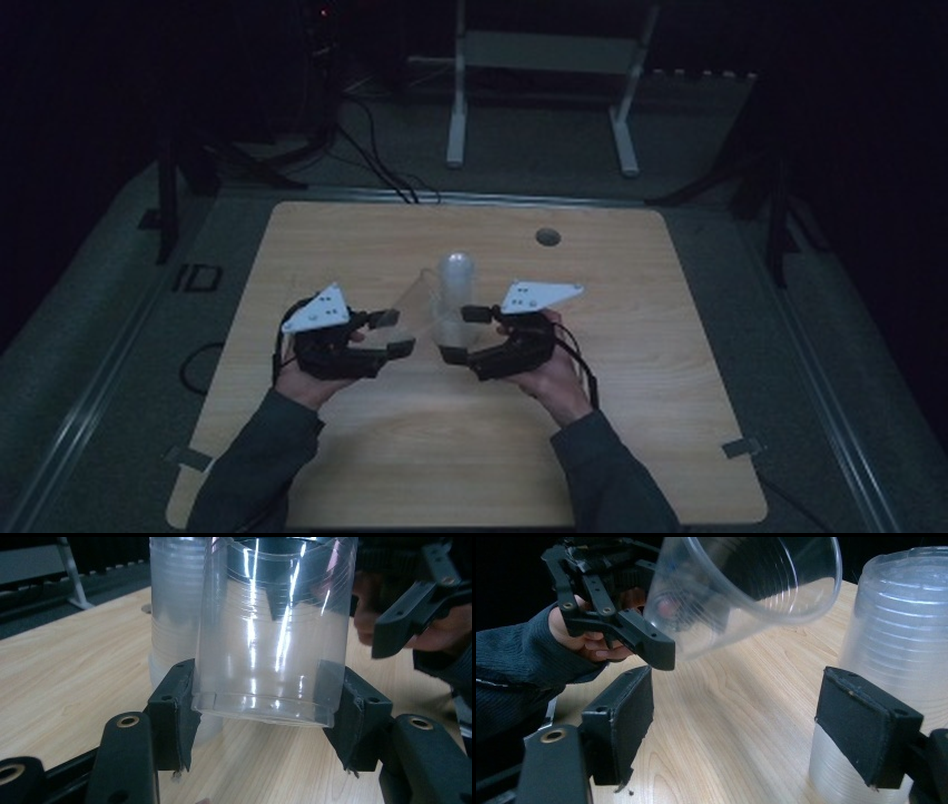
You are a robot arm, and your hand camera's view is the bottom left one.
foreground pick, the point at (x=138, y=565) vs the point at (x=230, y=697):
the point at (x=230, y=697)
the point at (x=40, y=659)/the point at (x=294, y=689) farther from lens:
the point at (x=40, y=659)
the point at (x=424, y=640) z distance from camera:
22 centimeters
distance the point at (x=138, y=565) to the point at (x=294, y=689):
277 centimeters
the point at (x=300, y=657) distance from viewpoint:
7 centimeters
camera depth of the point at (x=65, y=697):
28 centimeters
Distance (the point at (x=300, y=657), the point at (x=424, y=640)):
21 centimeters
